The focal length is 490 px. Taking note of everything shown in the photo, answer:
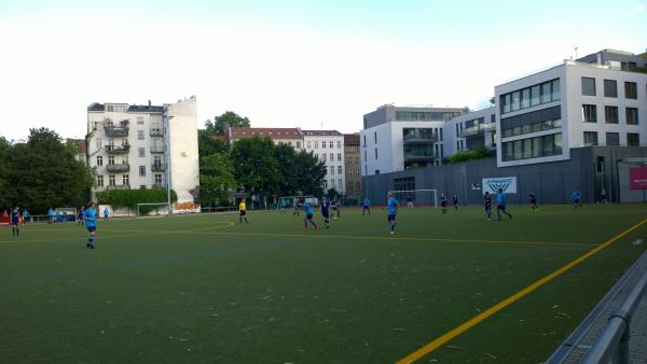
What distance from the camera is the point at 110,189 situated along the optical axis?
7919cm

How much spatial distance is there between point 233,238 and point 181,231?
9.30 meters

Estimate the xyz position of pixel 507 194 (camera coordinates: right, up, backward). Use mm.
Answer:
(22915, -1546, -61562)

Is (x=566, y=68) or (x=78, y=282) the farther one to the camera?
(x=566, y=68)

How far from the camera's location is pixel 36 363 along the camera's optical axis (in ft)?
18.3

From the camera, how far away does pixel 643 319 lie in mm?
6258

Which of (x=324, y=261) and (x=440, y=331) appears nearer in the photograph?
(x=440, y=331)

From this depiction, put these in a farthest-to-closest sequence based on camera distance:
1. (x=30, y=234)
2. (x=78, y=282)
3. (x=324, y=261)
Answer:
1. (x=30, y=234)
2. (x=324, y=261)
3. (x=78, y=282)

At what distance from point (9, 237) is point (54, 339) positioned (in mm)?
30589

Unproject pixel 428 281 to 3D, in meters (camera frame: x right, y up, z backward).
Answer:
(2.10, -2.00, -9.88)

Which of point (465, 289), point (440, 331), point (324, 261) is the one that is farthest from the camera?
point (324, 261)

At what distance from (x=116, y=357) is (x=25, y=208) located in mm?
68596

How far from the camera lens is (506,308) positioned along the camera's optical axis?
7.34 m

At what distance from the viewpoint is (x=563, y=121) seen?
54.2 metres

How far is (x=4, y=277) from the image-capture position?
12.9 meters

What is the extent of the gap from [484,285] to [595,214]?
2577cm

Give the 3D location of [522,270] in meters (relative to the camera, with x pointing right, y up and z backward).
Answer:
(4.33, -1.94, -10.75)

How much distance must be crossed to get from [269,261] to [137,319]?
6.89 meters

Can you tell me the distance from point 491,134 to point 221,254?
66812 millimetres

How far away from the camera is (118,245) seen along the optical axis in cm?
2231

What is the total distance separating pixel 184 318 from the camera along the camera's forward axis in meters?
7.56

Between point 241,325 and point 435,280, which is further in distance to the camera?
point 435,280

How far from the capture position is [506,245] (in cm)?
1602
